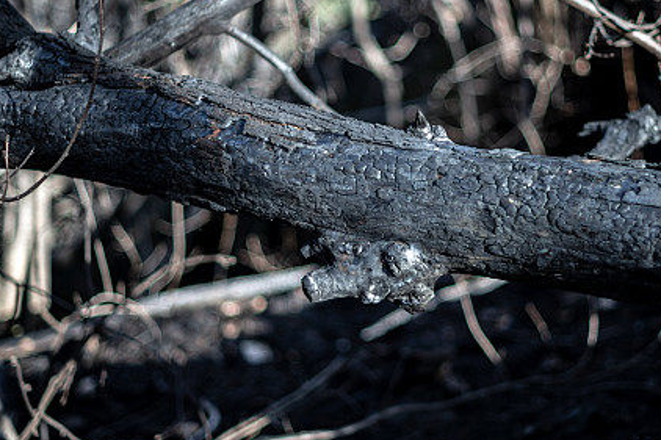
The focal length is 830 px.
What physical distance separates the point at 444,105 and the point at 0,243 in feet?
11.3

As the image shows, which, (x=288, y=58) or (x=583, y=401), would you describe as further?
(x=288, y=58)

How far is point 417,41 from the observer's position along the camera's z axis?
7171mm

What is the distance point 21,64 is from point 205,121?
60 cm

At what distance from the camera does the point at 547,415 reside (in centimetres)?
338

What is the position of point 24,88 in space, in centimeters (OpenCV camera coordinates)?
(-83, -36, 232)

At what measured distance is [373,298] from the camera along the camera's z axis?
2.01m

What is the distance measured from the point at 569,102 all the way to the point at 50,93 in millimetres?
4317

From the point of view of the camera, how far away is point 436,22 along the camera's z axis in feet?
23.2

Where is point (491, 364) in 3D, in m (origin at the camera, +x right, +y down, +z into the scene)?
(0.83, 0.74, 4.22)

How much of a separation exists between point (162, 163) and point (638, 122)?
1336 millimetres

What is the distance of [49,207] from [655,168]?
4781 millimetres

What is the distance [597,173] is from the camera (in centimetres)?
188

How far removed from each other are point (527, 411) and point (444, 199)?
1881 millimetres

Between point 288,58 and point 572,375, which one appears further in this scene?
point 288,58

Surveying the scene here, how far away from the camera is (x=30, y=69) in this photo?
2.31 m

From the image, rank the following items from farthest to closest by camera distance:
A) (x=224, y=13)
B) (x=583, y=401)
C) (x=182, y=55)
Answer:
(x=182, y=55), (x=583, y=401), (x=224, y=13)

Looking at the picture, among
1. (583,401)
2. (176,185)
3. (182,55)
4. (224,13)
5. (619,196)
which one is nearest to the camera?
(619,196)

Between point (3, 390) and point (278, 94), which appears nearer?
point (3, 390)

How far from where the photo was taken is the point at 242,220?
7041 mm

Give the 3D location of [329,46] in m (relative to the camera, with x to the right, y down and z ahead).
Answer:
(0.00, -1.42, 6.75)

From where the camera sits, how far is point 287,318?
5320mm

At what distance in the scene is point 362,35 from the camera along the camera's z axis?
251 inches
